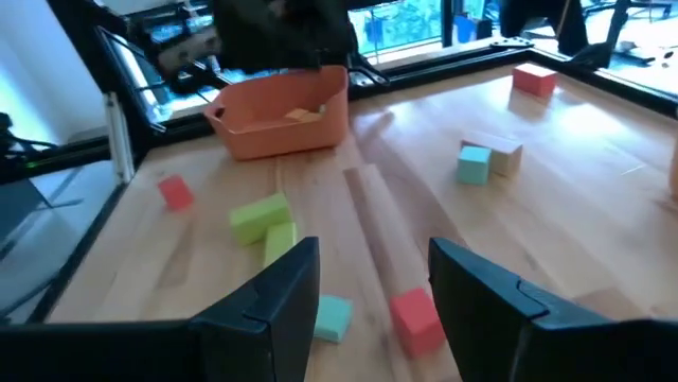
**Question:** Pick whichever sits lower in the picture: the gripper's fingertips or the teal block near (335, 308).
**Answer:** The teal block near (335, 308).

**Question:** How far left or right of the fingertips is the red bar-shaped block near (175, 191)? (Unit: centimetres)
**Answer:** 22.5 centimetres to the left.

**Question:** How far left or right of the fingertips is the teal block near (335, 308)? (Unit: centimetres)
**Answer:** 1.9 centimetres to the left.

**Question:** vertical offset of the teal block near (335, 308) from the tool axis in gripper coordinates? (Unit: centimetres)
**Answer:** 12.2 centimetres down.

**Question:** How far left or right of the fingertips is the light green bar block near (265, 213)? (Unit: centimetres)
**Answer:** 9.3 centimetres to the left.

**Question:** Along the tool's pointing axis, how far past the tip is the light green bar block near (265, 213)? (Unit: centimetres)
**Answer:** 22.8 centimetres.

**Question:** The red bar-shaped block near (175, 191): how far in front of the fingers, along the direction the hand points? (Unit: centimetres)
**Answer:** 30.8 centimetres.

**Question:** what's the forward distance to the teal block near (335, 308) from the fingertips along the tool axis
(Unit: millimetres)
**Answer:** 122 millimetres.

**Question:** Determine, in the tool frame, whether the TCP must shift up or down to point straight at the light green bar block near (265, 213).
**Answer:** Down.

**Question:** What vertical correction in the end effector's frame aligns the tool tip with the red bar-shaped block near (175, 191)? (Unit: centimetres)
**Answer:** 9.5 centimetres down.

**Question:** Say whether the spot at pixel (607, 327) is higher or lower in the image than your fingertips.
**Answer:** Lower.

